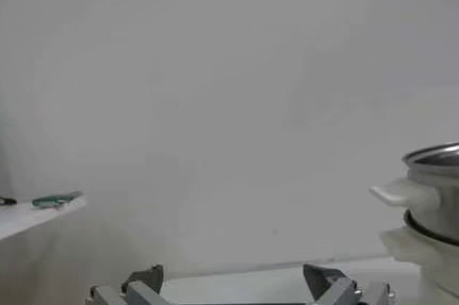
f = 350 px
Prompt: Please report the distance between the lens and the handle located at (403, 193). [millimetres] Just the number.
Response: 353

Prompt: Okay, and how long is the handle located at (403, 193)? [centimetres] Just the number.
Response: 7.2

